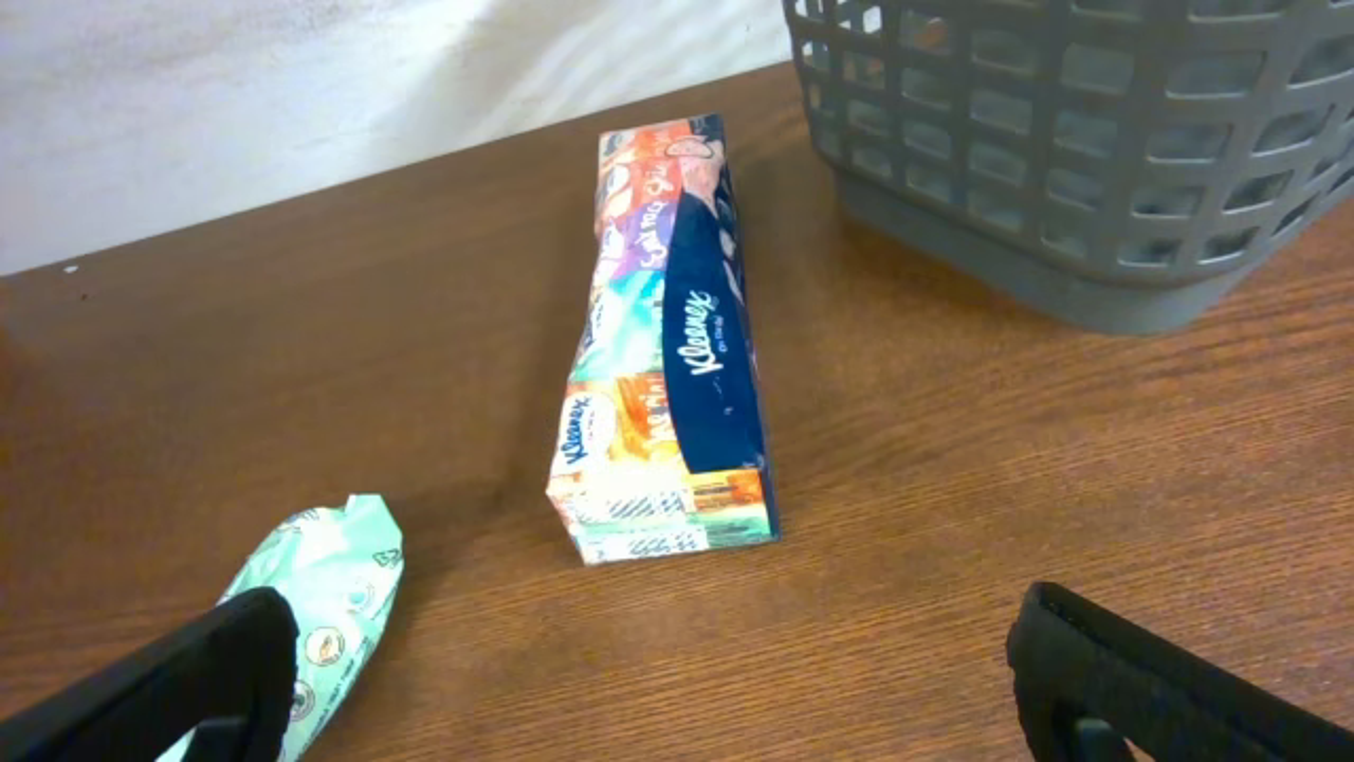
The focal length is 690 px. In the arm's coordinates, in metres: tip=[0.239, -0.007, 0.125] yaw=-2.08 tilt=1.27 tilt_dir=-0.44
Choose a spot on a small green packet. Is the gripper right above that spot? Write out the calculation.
Small green packet: at (318, 614)
Going straight down, the gripper lands: below the image
Gap right in the image ≈ -0.041 m
Gap up in the image ≈ -0.004 m
Image right, in the arm's axes = (cos(yaw), sin(yaw)) = (cos(-2.08), sin(-2.08)) = (-0.487, -0.873)
Image up, in the arm's axes = (-sin(yaw), cos(yaw)) = (0.873, -0.487)
Move = gap right × image right + gap up × image up = -0.041 × (-0.487, -0.873) + (-0.004) × (0.873, -0.487) = (0.016, 0.038) m
Target = tip + move = (0.239, -0.007) + (0.016, 0.038) = (0.255, 0.031) m
Length of the move = √(0.016² + 0.038²) = 0.041 m
Lined up (within 0.02 m)? 0.041 ≥ 0.02, so no
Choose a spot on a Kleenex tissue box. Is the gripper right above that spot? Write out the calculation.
Kleenex tissue box: at (667, 348)
Going straight down, the gripper lands: below the image
Gap right in the image ≈ -0.020 m
Gap up in the image ≈ 0.148 m
Image right, in the arm's axes = (cos(yaw), sin(yaw)) = (cos(-2.08), sin(-2.08)) = (-0.487, -0.873)
Image up, in the arm's axes = (-sin(yaw), cos(yaw)) = (0.873, -0.487)
Move = gap right × image right + gap up × image up = -0.020 × (-0.487, -0.873) + 0.148 × (0.873, -0.487) = (0.139, -0.055) m
Target = tip + move = (0.239, -0.007) + (0.139, -0.055) = (0.378, -0.062) m
Length of the move = √(0.139² + (-0.055)²) = 0.149 m
Lined up (within 0.02 m)? 0.149 ≥ 0.02, so no
